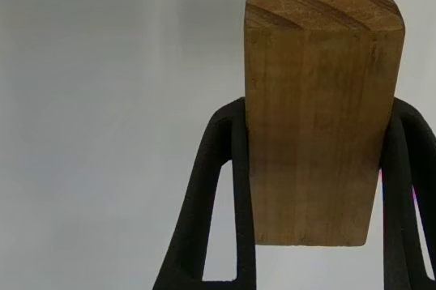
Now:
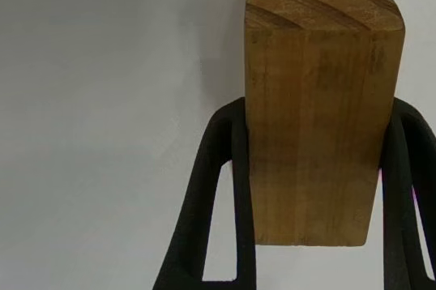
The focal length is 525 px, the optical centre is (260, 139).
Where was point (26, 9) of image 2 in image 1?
[66, 7]
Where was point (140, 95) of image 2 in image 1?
[162, 81]
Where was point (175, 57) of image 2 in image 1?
[191, 46]
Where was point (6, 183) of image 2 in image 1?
[46, 162]
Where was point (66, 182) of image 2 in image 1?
[98, 161]
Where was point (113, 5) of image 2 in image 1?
[138, 2]
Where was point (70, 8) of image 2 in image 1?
[102, 5]
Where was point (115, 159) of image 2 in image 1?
[140, 140]
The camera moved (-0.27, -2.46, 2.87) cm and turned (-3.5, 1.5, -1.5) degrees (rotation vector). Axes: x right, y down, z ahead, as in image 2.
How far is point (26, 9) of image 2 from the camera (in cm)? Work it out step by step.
In image 1: (66, 7)
Lens distortion: small
Without the rotation = (66, 7) rotated by (3.5, -1.5, 1.5) degrees = (51, -35)
Parallax in y = -35 - 9 = -44 px
Pixels from centre = -35 - 139 = -174 px
Depth = (focal length * move down - pixels from centre * move ahead) / parallax = (525 * (-2.46) - (-174) * 2.87) / (-44) = (-1291.5 - (-499.38)) / (-44) = -792.12 / (-44) = 18.0 cm
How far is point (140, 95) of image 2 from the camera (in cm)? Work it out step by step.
In image 1: (162, 81)
Lens distortion: small
Without the rotation = (162, 81) rotated by (3.5, -1.5, 1.5) degrees = (149, 45)
Parallax in y = 45 - 95 = -50 px
Pixels from centre = 45 - 139 = -94 px
Depth = (focal length * move down - pixels from centre * move ahead) / parallax = (525 * (-2.46) - (-94) * 2.87) / (-50) = (-1291.5 - (-269.78)) / (-50) = -1021.72 / (-50) = 20.4 cm
